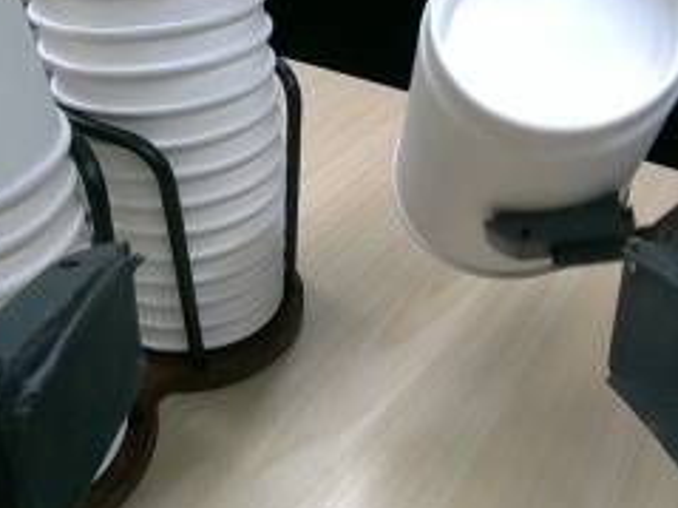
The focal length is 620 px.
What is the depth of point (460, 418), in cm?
27.6
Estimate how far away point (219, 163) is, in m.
0.232
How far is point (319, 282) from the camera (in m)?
0.349
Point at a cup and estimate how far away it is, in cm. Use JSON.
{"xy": [560, 18], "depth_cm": 14.7}
